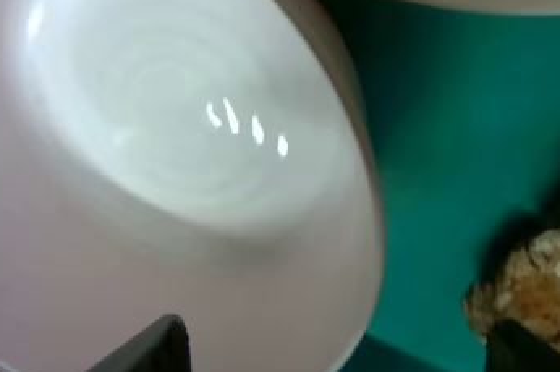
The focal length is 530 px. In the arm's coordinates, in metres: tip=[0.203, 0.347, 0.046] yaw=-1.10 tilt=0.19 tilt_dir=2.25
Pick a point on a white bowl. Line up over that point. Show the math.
White bowl: at (97, 160)
Spot straight below the gripper: (337, 332)
Gap right in the picture ≈ -0.077 m
Gap up in the picture ≈ 0.005 m
Picture right, in the arm's axes = (cos(yaw), sin(yaw)) = (cos(-1.10), sin(-1.10)) = (0.454, -0.891)
Picture up, in the arm's axes = (-sin(yaw), cos(yaw)) = (0.891, 0.454)
Move = gap right × picture right + gap up × picture up = -0.077 × (0.454, -0.891) + 0.005 × (0.891, 0.454) = (-0.031, 0.071) m
New position = tip + move = (0.203, 0.347) + (-0.031, 0.071) = (0.172, 0.418) m
Distance to move = √((-0.031)² + 0.071²) = 0.077 m
Lined up to begin with (within 0.02 m)? 0.077 ≥ 0.02, so no
